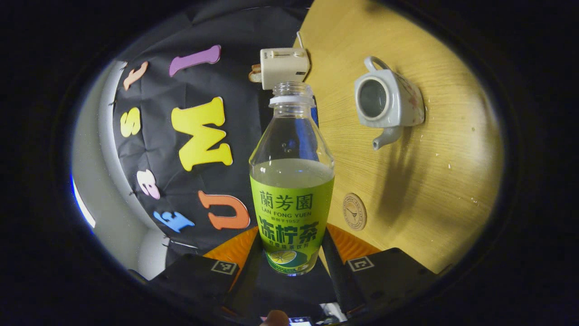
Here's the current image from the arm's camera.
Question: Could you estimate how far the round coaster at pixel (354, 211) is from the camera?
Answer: It's about 25.4 cm away.

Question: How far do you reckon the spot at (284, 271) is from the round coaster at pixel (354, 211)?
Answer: Straight line: 19.9 cm.

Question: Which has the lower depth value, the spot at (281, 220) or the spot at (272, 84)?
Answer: Pretty sure it's the spot at (281, 220).

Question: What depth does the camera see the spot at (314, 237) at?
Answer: The camera is 9.7 cm from the spot at (314, 237).

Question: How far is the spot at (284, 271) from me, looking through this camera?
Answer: The spot at (284, 271) sits about 10.8 cm away.

